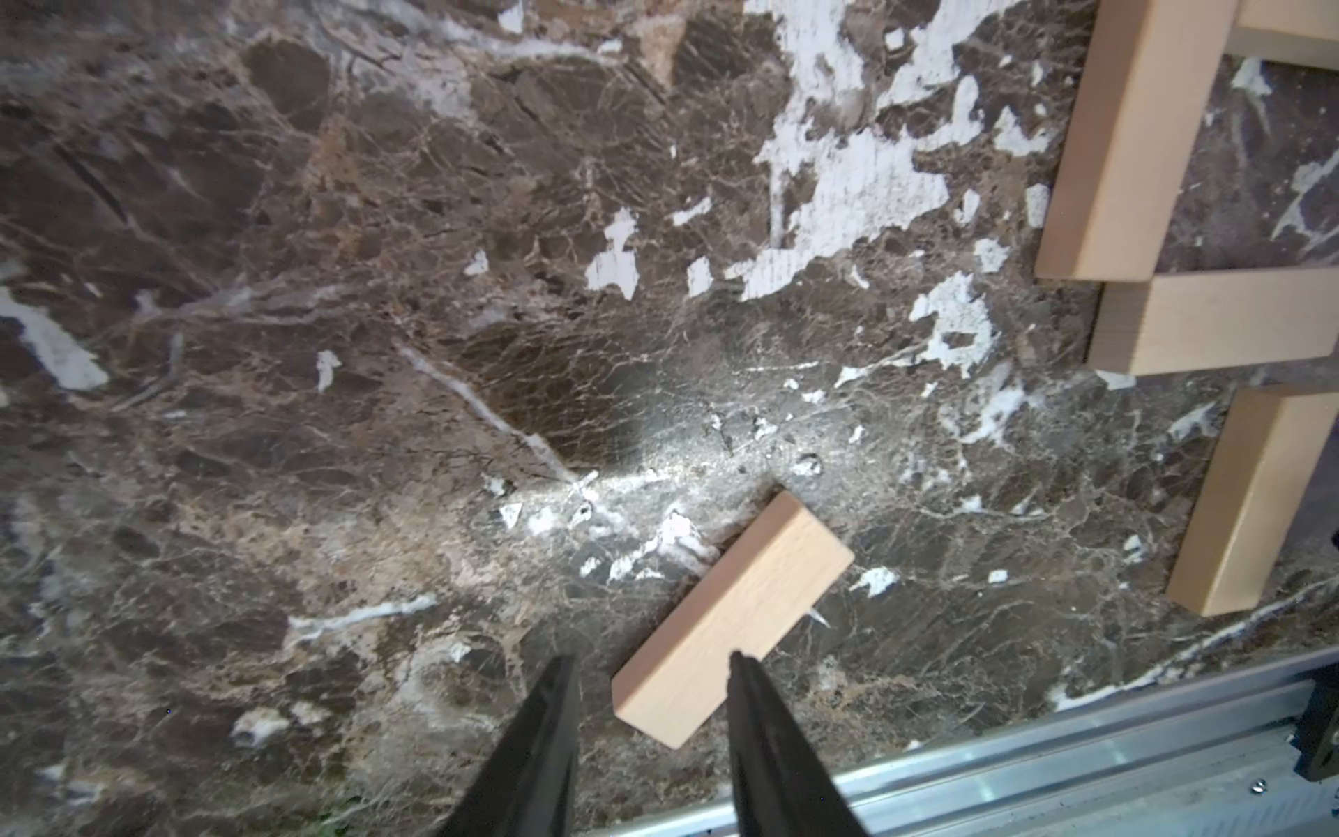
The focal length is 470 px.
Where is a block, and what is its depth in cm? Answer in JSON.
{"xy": [788, 559], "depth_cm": 14.9}
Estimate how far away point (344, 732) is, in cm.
15.4
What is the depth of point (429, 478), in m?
0.135
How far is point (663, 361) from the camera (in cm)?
13.8
